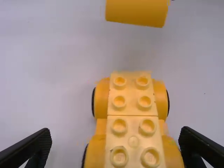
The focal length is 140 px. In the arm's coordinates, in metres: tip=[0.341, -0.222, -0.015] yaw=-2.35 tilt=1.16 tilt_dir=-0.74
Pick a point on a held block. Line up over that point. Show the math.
Held block: pixel (133, 141)
Where the gripper would land: (115, 134)
Offset right in the image ≈ 0.011 m
Offset up in the image ≈ -0.010 m
Image right, in the arm's axes = (cos(yaw), sin(yaw)) = (cos(-2.35), sin(-2.35)) = (-0.703, -0.711)
Image up, in the arm's axes = (-sin(yaw), cos(yaw)) = (0.711, -0.703)
Move = offset right · image right + offset up · image up = 0.011 · (-0.703, -0.711) + (-0.010) · (0.711, -0.703) = (-0.015, -0.001) m
Target = tip + move = (0.341, -0.222) + (-0.015, -0.001) = (0.326, -0.223) m
Distance to move = √((-0.015)² + (-0.001)²) = 0.015 m
Lined up before the move (within 0.02 m)? 0.015 < 0.02, so yes
